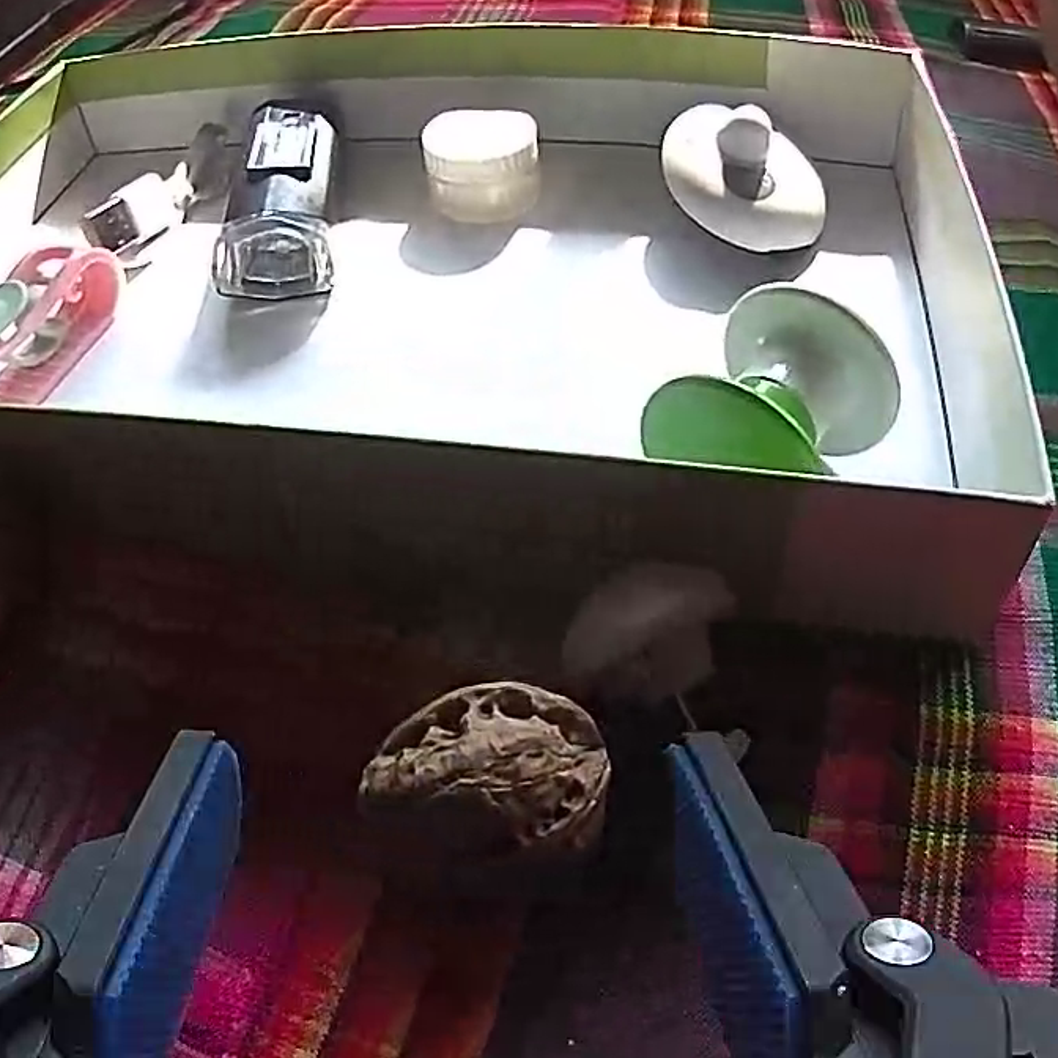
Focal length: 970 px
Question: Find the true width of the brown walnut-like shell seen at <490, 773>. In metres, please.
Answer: Close to 0.030 metres.

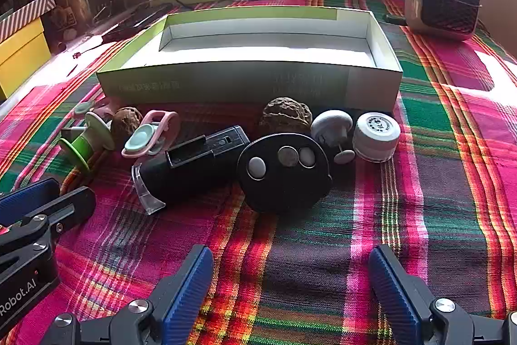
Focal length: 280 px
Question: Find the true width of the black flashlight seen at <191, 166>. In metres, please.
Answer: Close to 0.028 metres.

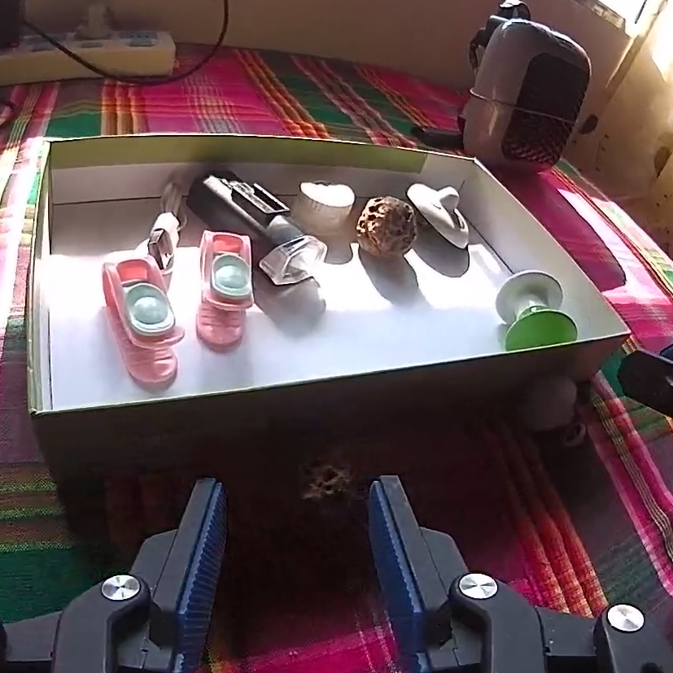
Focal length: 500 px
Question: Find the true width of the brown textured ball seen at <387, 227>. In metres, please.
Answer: Close to 0.028 metres.

